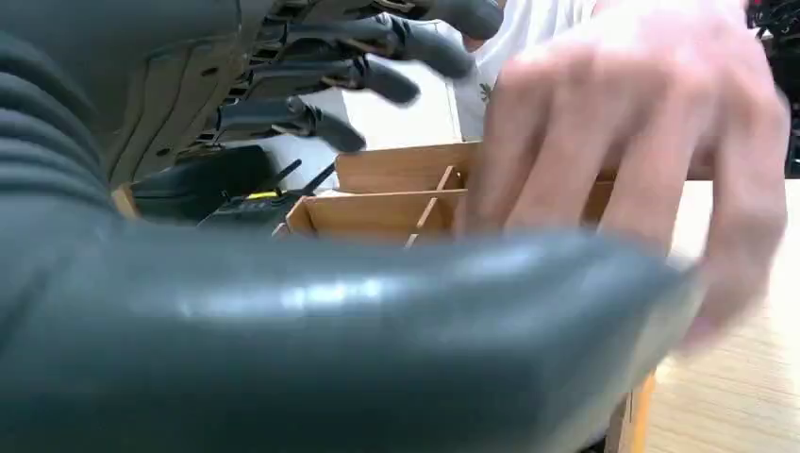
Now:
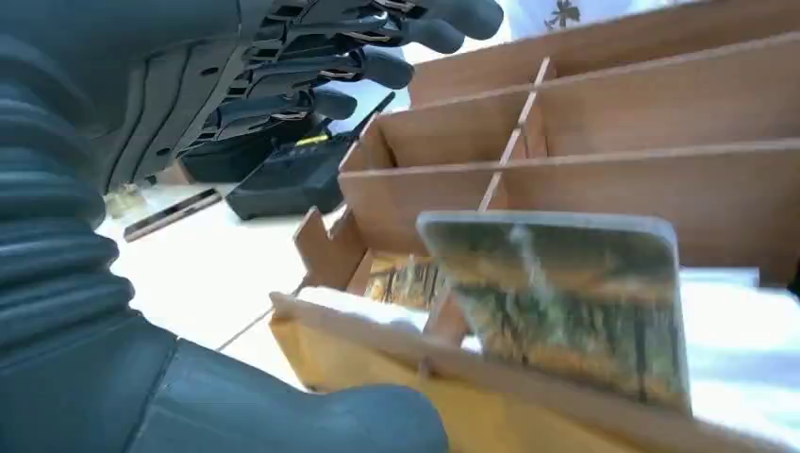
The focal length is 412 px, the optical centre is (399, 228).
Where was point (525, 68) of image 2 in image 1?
[434, 170]
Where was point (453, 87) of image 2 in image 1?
[375, 177]
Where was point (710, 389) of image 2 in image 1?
out of view
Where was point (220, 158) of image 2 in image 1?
[171, 202]
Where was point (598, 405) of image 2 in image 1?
out of view
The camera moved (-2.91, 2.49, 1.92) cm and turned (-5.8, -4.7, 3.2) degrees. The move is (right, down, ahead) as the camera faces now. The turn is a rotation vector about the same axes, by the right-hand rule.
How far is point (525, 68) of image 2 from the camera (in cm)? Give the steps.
In image 1: (434, 170)
Lens distortion: small
With the camera's turn undone = (434, 170) rotated by (5.8, 4.7, -3.2) degrees = (465, 123)
Disparity in x = 465 − 525 = -60 px
Pixels from centre = 465 − 399 = 66 px
Depth = (focal length × move right − pixels from centre × move ahead) ÷ disparity = (412 × (-2.91) − 66 × 1.92) ÷ (-60) = (-1198.92 − 126.72) ÷ (-60) = -1325.64 ÷ (-60) = 22.1 cm
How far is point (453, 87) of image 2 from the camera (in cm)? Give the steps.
In image 1: (375, 177)
Lens distortion: small
With the camera's turn undone = (375, 177) rotated by (5.8, 4.7, -3.2) degrees = (405, 135)
Disparity in x = 405 − 453 = -48 px
Pixels from centre = 405 − 399 = 6 px
Depth = (focal length × move right − pixels from centre × move ahead) ÷ disparity = (412 × (-2.91) − 6 × 1.92) ÷ (-48) = (-1198.92 − 11.52) ÷ (-48) = -1210.44 ÷ (-48) = 25.2 cm
